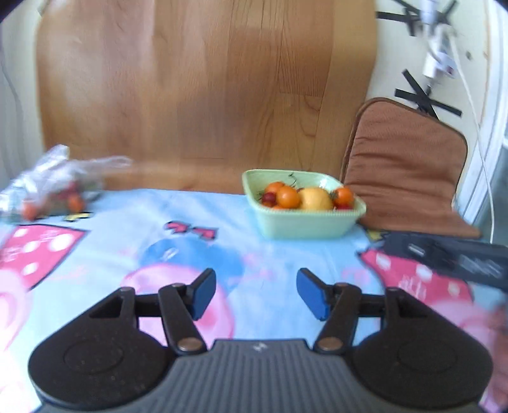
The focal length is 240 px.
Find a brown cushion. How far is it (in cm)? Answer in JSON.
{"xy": [404, 159], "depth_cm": 45.1}
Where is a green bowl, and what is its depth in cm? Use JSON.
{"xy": [297, 224], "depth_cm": 30.8}
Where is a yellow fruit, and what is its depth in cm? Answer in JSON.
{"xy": [314, 198], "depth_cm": 32.3}
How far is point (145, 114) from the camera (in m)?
0.402
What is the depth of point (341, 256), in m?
0.309
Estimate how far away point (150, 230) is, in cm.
32.1
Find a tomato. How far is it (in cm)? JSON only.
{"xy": [288, 198], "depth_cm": 31.7}
